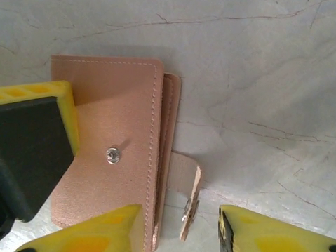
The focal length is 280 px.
(1) Left or right of the gripper: the card holder located at (121,120)?
A. left
B. right
Solution: A. left
(2) How far does the TCP still need to travel forward to reach the level of the card holder located at (121,120)?
A. 2.5 inches
B. 4.7 inches
C. 8.6 inches
Solution: A. 2.5 inches
